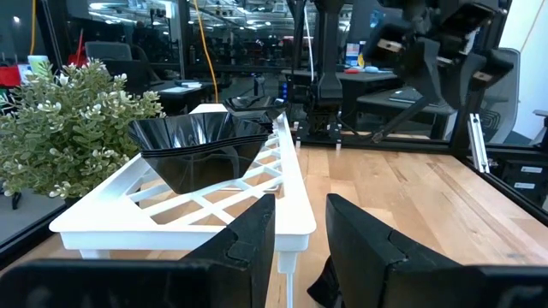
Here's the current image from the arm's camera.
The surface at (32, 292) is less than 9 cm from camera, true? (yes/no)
Yes
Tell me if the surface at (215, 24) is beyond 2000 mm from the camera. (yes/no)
Yes
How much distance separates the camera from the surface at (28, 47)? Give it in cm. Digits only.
269.3
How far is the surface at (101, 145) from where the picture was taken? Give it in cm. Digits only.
27.8
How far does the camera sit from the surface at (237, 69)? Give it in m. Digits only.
3.299
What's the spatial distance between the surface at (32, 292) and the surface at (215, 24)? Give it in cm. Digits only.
357.0
